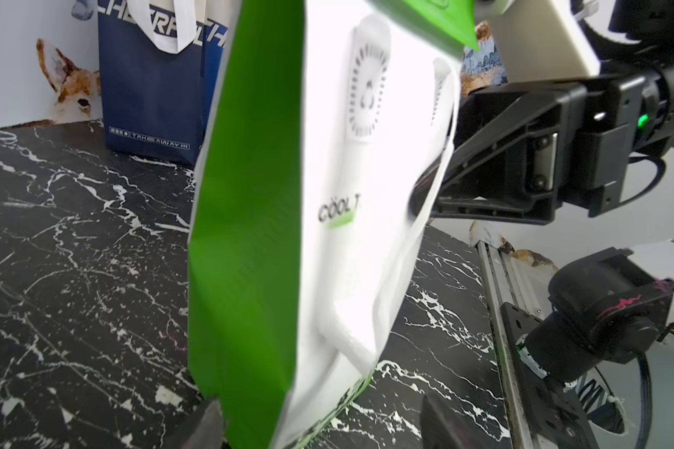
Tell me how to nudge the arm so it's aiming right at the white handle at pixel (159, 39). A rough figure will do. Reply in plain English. It needs 0.20 meters to the left and 0.14 meters up.
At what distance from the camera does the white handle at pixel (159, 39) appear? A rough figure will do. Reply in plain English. That's 0.34 meters.
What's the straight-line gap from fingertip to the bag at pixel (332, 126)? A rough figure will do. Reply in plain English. 0.08 meters from the fingertips.
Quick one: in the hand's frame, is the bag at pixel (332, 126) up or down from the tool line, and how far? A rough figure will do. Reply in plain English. The up/down move of the end effector in its own frame that lines it up with the bag at pixel (332, 126) is 0.08 meters up.
